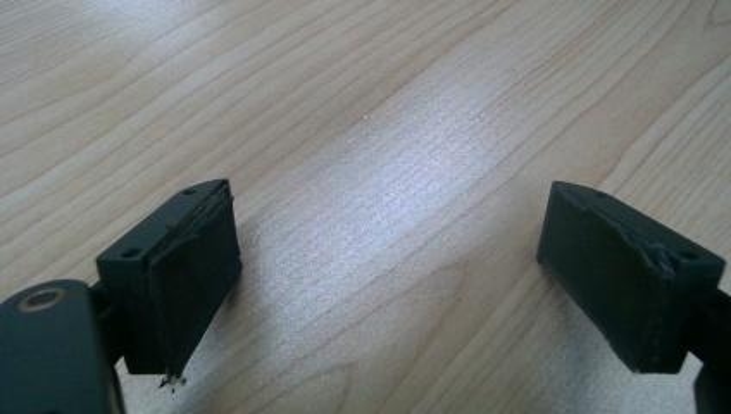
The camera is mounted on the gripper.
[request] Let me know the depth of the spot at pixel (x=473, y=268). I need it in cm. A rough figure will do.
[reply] The camera is 10 cm from the spot at pixel (x=473, y=268).
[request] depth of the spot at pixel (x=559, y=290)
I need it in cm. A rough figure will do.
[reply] Around 10 cm.
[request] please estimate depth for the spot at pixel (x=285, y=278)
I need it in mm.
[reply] It's roughly 100 mm from the lens.
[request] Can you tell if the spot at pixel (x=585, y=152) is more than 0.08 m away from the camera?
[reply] Yep.
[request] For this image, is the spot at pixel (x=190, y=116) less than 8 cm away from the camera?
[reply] Nope.
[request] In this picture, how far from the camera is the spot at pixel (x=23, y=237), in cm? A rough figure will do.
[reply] I'd say 10 cm.
